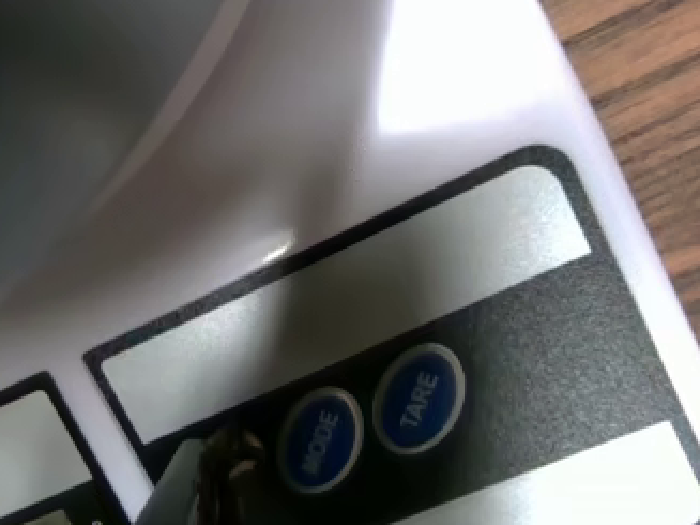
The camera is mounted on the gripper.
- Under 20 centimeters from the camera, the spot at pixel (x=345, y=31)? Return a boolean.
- True
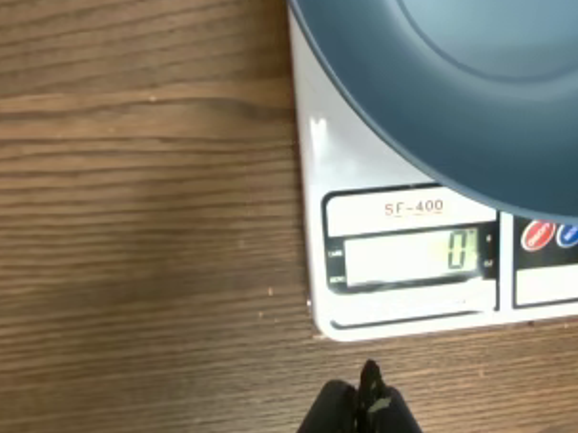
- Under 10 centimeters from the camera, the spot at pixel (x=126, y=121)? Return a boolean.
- False
